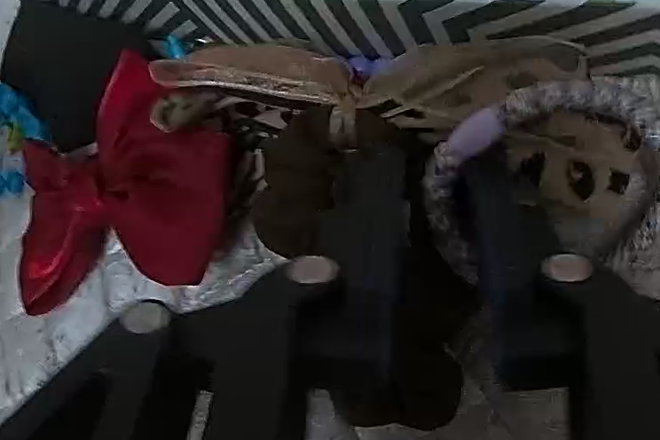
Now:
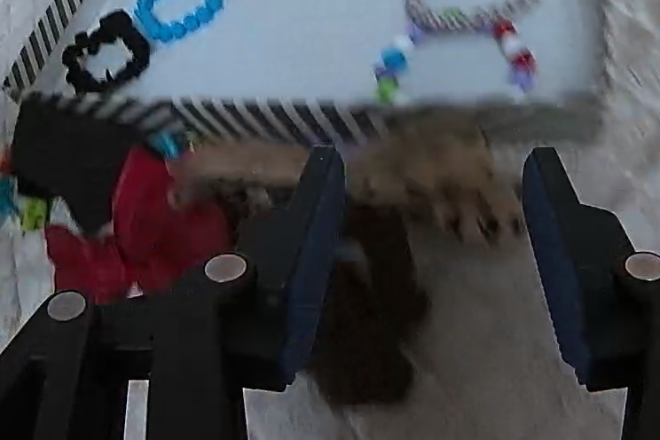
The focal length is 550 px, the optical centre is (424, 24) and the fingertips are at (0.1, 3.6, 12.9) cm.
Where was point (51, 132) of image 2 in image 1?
[46, 33]
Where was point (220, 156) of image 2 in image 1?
[228, 64]
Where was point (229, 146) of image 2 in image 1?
[242, 52]
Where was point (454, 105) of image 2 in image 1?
[542, 0]
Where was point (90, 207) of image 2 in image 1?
[75, 122]
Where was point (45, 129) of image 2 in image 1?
[40, 29]
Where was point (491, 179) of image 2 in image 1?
[587, 111]
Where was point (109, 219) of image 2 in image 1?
[93, 138]
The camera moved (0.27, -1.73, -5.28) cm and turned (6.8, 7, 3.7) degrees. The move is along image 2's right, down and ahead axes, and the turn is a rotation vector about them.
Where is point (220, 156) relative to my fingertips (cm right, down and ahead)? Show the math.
In image 1: (228, 64)
Lens distortion: too large to triangulate
Depth ≈ 18.7 cm
Right of the camera ≈ -7.4 cm
Down from the camera ≈ 4.8 cm
From the fingertips = (right, down, depth) − fingertips = (-7.4, 4.8, 18.7) − (0.1, 3.6, 12.9) = (-7.5, 1.2, 5.8) cm
Between the fingers? no
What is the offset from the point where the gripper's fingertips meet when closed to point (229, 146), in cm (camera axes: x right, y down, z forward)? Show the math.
In image 1: (242, 52)
Lens distortion: too large to triangulate
Depth ≈ 19.1 cm
Right of the camera ≈ -7.2 cm
Down from the camera ≈ 4.5 cm
From the fingertips = (right, down, depth) − fingertips = (-7.2, 4.5, 19.1) − (0.1, 3.6, 12.9) = (-7.3, 0.9, 6.2) cm
Between the fingers? no
